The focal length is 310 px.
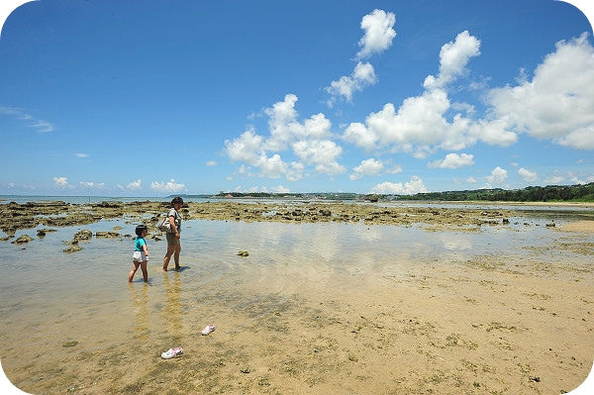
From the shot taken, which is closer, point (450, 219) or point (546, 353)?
point (546, 353)

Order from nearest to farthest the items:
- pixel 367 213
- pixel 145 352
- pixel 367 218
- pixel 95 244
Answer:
pixel 145 352, pixel 95 244, pixel 367 218, pixel 367 213

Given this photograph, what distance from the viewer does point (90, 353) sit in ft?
17.8

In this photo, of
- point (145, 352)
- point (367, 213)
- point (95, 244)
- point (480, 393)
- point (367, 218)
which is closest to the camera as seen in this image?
point (480, 393)

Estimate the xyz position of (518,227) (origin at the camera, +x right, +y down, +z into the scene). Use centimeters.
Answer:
(2151, 289, 3005)

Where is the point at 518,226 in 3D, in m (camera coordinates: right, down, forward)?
(22.18, 2.88, 30.98)

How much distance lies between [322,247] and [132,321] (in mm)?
11113

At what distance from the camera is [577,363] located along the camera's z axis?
543cm

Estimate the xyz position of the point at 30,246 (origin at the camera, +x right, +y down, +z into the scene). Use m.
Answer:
(-13.38, 2.43, 15.50)

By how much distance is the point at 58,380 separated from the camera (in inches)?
184

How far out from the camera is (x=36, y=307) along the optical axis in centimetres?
753

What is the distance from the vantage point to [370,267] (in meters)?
12.5

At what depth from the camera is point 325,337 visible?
6293mm

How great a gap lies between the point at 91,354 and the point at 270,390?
3.33 metres

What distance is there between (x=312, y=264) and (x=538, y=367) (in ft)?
27.3

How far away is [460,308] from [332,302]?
131 inches

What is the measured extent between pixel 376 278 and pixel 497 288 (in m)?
3.74

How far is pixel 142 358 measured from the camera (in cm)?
526

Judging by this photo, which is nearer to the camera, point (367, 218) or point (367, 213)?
point (367, 218)

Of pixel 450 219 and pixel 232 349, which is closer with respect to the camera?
pixel 232 349

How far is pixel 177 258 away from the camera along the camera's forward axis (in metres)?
11.6

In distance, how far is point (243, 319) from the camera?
708cm

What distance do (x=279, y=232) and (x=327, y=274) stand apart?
40.3 ft
